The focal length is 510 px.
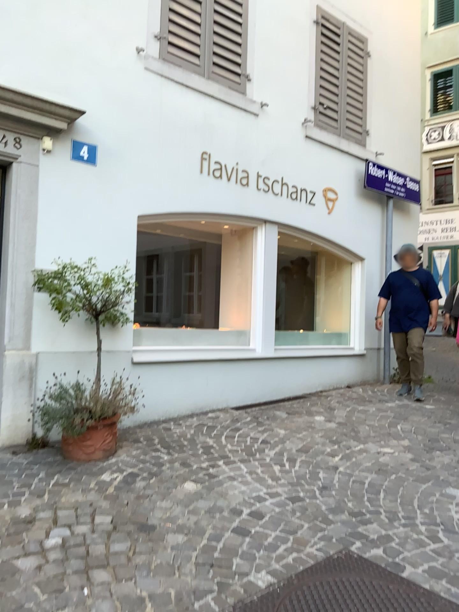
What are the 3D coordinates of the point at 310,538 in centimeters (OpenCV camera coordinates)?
(39, 113, 242)

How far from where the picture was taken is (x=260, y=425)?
4203 mm

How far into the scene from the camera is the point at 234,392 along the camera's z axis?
15.9ft

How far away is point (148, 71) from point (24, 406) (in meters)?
2.82

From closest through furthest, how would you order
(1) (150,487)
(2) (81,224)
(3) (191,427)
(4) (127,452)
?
(1) (150,487), (4) (127,452), (2) (81,224), (3) (191,427)

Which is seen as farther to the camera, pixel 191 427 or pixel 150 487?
pixel 191 427

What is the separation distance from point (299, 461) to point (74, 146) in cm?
280

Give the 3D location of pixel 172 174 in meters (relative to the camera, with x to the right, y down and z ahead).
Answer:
(-0.49, -1.08, 4.42)

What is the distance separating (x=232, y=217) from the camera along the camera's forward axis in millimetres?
4785

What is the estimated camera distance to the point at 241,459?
3486 millimetres

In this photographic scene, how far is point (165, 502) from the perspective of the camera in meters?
2.73

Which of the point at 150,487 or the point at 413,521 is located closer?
the point at 413,521

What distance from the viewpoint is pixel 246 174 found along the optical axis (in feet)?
16.3

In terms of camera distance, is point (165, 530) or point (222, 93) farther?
point (222, 93)

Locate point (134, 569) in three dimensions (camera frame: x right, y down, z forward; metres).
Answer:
(-0.39, 1.10, 2.08)

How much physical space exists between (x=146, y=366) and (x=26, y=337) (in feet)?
3.40

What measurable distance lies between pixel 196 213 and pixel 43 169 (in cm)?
137

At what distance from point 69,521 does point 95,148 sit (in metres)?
2.69

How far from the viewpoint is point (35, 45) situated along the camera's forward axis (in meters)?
3.63

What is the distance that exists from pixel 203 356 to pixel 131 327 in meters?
0.90

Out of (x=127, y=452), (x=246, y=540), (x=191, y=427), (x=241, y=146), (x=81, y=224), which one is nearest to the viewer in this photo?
(x=246, y=540)

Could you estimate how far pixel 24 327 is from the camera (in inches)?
140

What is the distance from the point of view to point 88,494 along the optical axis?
2.78 metres
